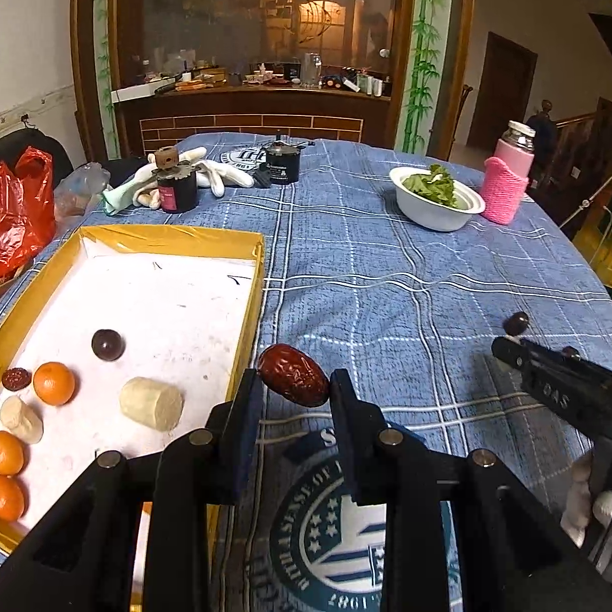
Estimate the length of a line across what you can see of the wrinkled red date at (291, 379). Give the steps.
True size ≈ 1.9 cm
Endpoints: (282, 395), (307, 355)
Apparent size = √((307 − 282)² + (395 − 355)²) = 47 px
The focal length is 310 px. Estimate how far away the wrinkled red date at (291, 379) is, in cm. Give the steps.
Depth = focal length × true size / apparent size = 310 × 1.9 / 47 = 12.5 cm
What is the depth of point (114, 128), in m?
1.230
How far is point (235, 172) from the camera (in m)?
0.421
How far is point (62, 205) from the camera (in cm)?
77.0
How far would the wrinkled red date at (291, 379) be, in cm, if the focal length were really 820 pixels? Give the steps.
Depth = focal length × true size / apparent size = 820 × 1.9 / 47 = 33.1 cm
